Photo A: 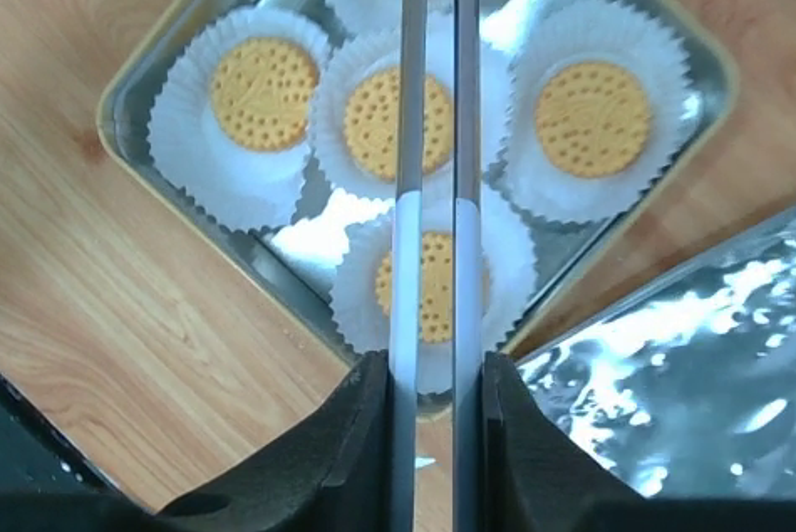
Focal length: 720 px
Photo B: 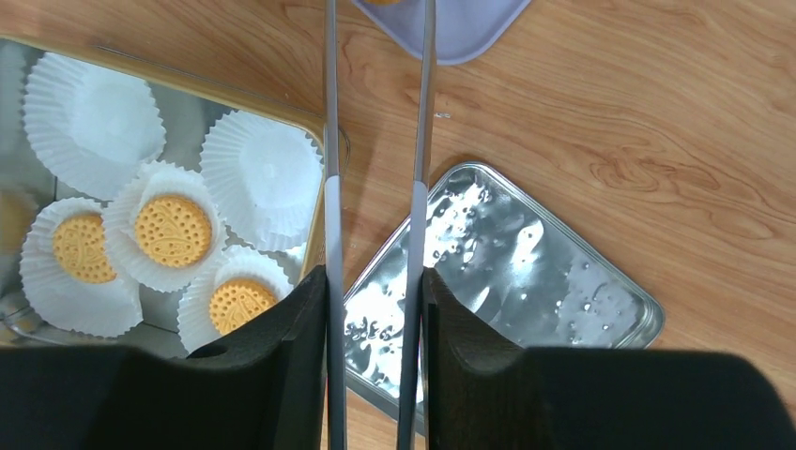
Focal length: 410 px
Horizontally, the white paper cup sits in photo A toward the right.
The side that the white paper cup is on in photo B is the left.
